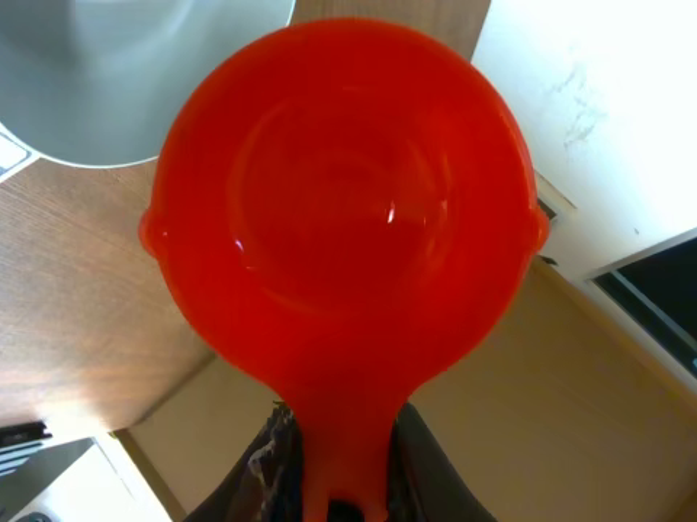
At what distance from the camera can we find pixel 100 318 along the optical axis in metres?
0.469

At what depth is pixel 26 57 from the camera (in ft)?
0.574

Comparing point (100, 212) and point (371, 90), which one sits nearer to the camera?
point (371, 90)

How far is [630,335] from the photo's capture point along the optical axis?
0.848 m

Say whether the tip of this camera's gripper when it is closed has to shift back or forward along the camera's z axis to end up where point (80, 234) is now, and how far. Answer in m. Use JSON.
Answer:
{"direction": "forward", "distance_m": 0.255}

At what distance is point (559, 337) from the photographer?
2.824ft

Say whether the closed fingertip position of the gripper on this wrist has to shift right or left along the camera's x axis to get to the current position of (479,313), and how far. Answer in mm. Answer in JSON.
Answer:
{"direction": "right", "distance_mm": 23}

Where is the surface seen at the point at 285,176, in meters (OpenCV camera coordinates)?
(-0.012, -0.016, 0.090)

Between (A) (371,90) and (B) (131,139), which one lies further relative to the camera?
(B) (131,139)

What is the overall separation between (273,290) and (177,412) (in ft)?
3.042

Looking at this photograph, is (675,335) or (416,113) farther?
(675,335)

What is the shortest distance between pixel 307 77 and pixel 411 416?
0.212 feet

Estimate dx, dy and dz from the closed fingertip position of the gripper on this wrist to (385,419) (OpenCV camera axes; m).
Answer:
(0.006, -0.006, -0.012)

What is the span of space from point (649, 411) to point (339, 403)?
0.932 meters

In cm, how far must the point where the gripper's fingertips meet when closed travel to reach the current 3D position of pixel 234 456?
87.7

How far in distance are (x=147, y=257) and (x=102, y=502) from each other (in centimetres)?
247.9

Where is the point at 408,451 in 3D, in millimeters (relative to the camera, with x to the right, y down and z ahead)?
(9, 29, 70)

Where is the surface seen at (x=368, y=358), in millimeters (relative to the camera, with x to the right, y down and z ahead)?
(4, 18, 85)

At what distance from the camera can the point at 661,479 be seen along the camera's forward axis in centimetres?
78.5

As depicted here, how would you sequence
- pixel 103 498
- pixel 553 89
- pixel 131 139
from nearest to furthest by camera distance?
pixel 131 139, pixel 553 89, pixel 103 498

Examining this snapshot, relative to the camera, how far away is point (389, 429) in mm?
84

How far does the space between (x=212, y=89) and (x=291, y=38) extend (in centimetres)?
1.7

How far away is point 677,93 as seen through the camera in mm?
451

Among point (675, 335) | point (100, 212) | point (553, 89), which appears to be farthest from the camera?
point (675, 335)

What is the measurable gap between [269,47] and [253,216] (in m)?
0.031

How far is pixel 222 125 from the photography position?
3.43 inches

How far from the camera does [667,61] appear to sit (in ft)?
1.434
